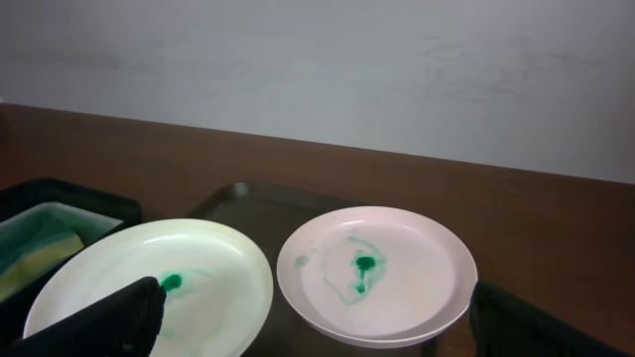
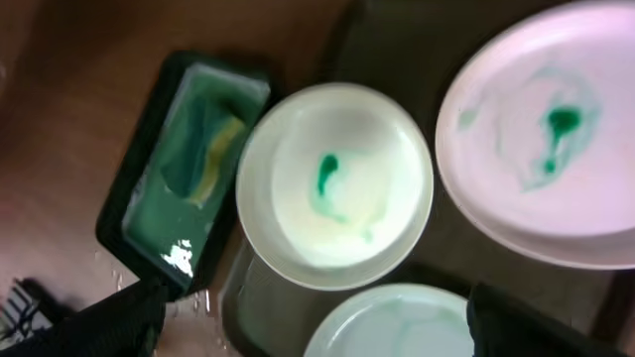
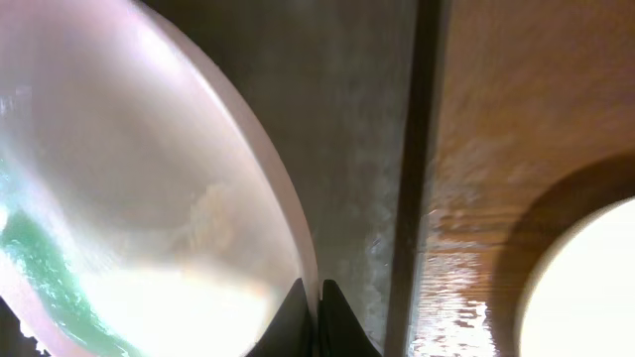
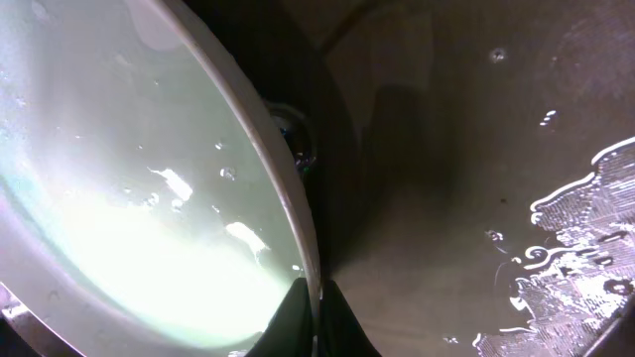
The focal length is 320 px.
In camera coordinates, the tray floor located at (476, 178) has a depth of 75 mm.
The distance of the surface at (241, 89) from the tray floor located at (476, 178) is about 63 mm.
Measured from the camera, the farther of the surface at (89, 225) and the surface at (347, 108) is the surface at (89, 225).
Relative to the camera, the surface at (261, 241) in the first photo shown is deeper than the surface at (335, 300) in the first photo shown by 81 mm.
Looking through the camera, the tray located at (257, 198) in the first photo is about 464 mm away.
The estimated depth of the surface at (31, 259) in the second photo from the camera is 547 mm.
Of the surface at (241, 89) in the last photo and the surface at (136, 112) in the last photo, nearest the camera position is the surface at (241, 89) in the last photo.
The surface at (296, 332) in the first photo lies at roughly 275 mm from the camera.
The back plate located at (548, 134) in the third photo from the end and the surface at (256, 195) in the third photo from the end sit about 265 mm from each other.
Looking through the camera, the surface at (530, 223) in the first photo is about 425 mm away.
